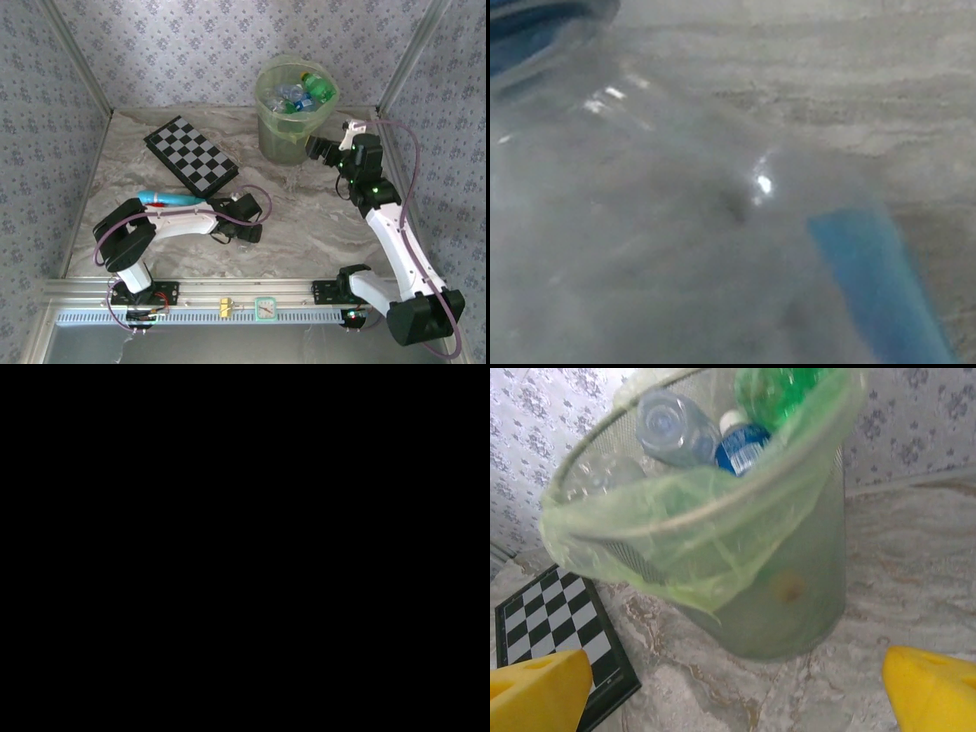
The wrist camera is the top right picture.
Does the point at x=966, y=307 fall at a range of less than 7 inches from the camera?

Yes.

Now find how far the point at x=767, y=40 is from the point at x=868, y=202. Answer in inches. Round it.

1

Camera distance of the point at x=880, y=349? Answer in inches. Round it.

4

depth from camera for the point at x=767, y=40
Answer in inches. Round it.

4

What's the distance to the point at x=872, y=178 from the camera position? Answer in inches. Round it.

4

